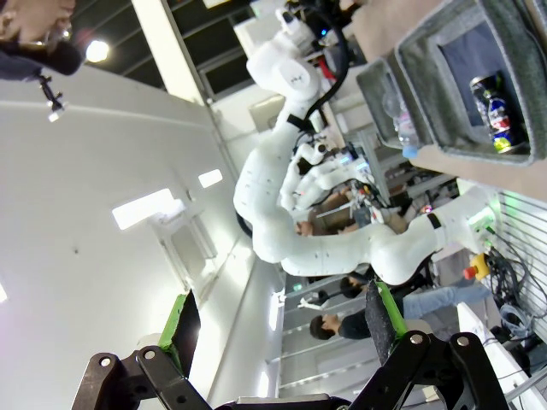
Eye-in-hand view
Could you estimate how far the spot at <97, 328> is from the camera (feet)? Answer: 5.5
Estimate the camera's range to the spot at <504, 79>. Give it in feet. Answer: 1.1
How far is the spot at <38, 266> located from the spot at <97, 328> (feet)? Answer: 1.8
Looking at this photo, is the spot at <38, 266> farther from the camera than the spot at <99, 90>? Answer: No.
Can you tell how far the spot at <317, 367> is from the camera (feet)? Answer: 11.9
